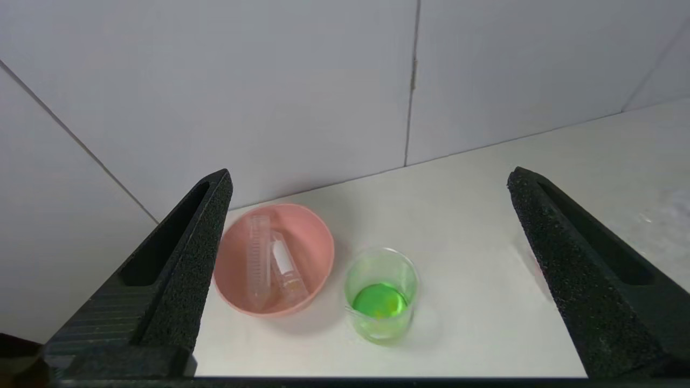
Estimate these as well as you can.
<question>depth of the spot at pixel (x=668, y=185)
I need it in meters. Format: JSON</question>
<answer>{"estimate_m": 0.511}</answer>
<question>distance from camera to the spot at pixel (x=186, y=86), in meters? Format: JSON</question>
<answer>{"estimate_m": 0.367}</answer>
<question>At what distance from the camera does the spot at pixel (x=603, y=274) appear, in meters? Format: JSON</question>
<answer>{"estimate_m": 0.073}</answer>
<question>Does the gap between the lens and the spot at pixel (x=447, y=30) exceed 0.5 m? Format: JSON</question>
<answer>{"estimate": false}</answer>
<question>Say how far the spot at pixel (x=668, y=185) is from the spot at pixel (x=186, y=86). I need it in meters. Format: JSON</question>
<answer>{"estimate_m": 0.673}</answer>
